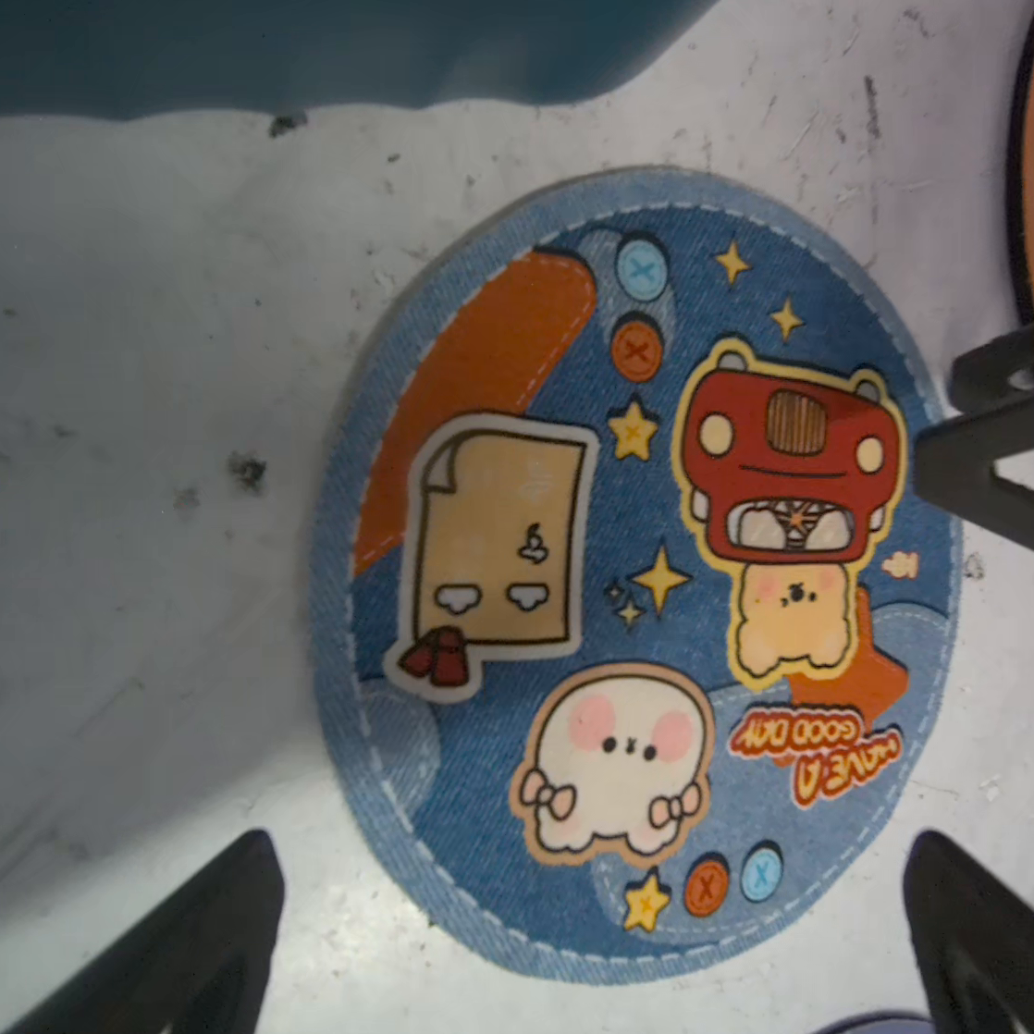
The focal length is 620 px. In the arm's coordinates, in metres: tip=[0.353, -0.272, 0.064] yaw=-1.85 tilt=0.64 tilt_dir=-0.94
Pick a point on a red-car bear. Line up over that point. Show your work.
Red-car bear: pixel (792, 467)
Where the gripper would land: (524, 768)
Offset right in the picture ~ 0.071 m
Offset up in the picture ~ 0.063 m
Picture right, in the arm's axes = (cos(yaw), sin(yaw)) = (cos(-1.85), sin(-1.85)) = (-0.276, -0.961)
Picture up, in the arm's axes = (-sin(yaw), cos(yaw)) = (0.961, -0.276)
Move = offset right * picture right + offset up * picture up = 0.071 * (-0.276, -0.961) + 0.063 * (0.961, -0.276) = (0.041, -0.086) m
Goal = tip + move = (0.353, -0.272) + (0.041, -0.086) = (0.394, -0.358) m
Length of the move = sqrt(0.041**2 + (-0.086)**2) = 0.095 m
Lined up before the move (within 0.02 m)? 0.095 >= 0.02, so no
